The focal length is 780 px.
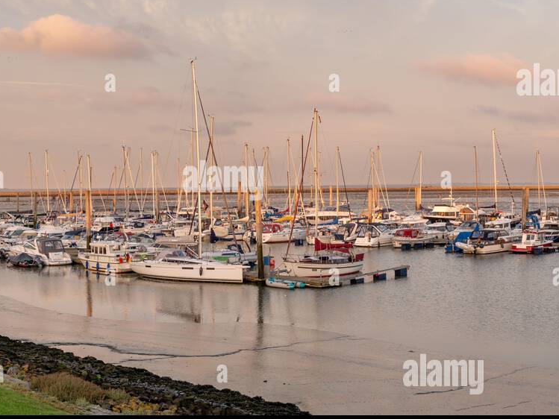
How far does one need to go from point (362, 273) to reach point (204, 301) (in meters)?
16.5

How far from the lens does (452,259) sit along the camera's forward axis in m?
72.7

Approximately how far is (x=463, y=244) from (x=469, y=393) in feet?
178

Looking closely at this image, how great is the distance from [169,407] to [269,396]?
176 inches

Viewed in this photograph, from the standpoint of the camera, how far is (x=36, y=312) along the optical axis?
133 ft

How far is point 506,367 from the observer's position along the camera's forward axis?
28.5 m

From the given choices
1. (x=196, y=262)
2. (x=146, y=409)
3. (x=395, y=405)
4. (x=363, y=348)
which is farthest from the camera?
(x=196, y=262)

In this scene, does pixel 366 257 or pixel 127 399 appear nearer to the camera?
pixel 127 399

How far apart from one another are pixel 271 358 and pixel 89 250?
41.5 meters

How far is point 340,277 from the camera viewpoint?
52807 mm

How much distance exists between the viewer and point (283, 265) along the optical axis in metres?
60.9

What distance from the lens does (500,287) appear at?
5314 cm

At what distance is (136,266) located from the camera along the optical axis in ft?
182

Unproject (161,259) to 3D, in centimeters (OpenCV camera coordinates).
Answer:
(-835, 357, 5464)

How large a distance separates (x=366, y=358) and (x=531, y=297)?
71.5 feet

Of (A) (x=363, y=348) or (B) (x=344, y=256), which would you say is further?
(B) (x=344, y=256)

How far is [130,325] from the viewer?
3685 cm

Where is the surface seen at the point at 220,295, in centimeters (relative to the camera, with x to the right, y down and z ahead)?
(-357, 520, 4679)

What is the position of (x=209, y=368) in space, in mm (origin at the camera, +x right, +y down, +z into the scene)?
(-2466, 5596, 27176)

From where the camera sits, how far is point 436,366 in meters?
28.3
